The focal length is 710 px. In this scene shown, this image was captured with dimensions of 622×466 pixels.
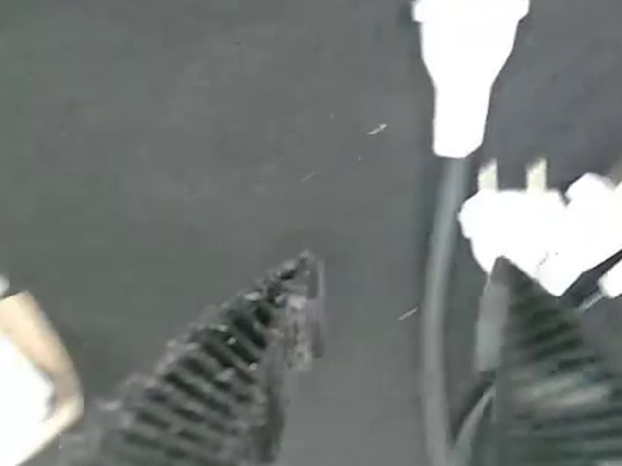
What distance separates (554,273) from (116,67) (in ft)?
0.442

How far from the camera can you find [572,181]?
193 millimetres

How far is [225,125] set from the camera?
0.193 metres

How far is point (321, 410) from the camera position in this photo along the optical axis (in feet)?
0.807

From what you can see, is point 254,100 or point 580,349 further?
point 254,100

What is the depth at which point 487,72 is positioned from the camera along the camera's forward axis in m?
0.175

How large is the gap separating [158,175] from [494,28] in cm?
10.0

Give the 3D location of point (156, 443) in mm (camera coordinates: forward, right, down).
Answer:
(91, -19, 26)

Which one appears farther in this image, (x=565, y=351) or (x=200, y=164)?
(x=200, y=164)

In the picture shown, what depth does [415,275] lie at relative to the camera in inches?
8.42

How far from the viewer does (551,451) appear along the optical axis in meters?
0.085

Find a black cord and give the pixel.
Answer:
[434,292]

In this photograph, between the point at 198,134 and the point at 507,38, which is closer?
the point at 507,38

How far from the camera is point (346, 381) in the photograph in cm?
23.8

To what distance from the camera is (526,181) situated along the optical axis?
7.64 inches

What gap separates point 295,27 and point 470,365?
0.401 ft

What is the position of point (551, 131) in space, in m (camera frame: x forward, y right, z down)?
(0.186, 0.065, -0.027)

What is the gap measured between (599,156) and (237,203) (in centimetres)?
10.2
